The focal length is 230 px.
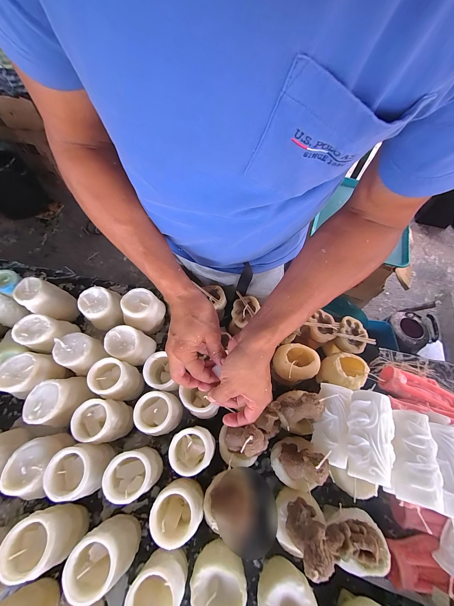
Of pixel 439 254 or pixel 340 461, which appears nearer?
pixel 340 461

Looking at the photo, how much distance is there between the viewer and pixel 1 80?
1106 mm

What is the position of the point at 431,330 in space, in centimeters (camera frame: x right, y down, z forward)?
(98.6, 13.2, 111.9)

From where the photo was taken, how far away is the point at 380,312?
4.231 ft

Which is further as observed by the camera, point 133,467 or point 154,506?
point 133,467

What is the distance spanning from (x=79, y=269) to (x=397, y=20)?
1572 millimetres

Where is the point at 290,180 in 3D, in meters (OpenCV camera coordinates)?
(0.058, -0.111, 0.212)

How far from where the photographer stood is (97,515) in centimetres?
38.3

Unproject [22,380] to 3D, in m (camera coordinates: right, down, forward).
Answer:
(-0.331, 0.126, 0.375)

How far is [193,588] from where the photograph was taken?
30.1cm

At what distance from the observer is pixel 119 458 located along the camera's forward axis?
0.330 meters

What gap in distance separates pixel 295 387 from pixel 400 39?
1.558ft

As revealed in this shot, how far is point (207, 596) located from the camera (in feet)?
0.984

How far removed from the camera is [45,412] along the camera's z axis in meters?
0.356

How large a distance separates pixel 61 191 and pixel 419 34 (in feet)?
6.763

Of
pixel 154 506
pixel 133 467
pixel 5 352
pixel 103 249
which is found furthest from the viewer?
pixel 103 249

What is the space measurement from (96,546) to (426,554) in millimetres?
468

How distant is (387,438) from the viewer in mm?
299

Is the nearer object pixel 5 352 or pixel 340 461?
pixel 340 461

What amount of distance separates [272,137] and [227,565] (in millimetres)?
499

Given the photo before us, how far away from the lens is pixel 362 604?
0.308 m

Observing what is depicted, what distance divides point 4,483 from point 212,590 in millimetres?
309

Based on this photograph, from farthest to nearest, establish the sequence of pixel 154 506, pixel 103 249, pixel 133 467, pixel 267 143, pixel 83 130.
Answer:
pixel 103 249 > pixel 133 467 > pixel 154 506 > pixel 83 130 > pixel 267 143
